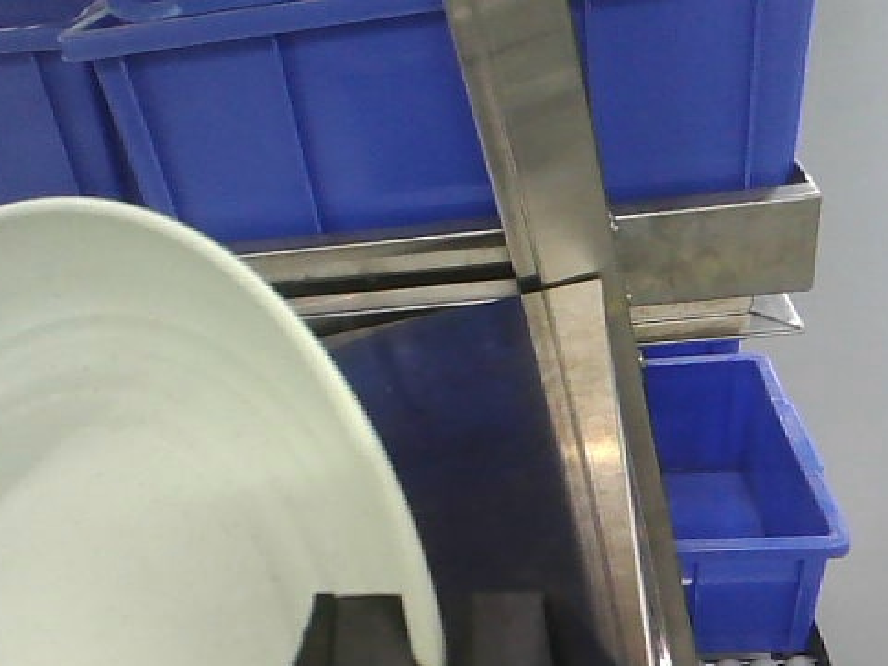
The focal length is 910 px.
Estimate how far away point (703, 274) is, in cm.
60.7
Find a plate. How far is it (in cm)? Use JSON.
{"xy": [122, 466], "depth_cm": 17.9}
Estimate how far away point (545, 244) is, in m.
0.541
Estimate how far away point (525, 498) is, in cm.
39.8
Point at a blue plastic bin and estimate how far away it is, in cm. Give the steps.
Position in the image: (758, 521)
Edges: (725, 356), (784, 653)
Span in pixels = sqrt((784 - 725)**2 + (653 - 356)**2) = 303 px
Actual span ~ 37.4 cm
Depth = focal length * actual span / span in pixels = 910 * 37.4 / 303 = 112.3 cm
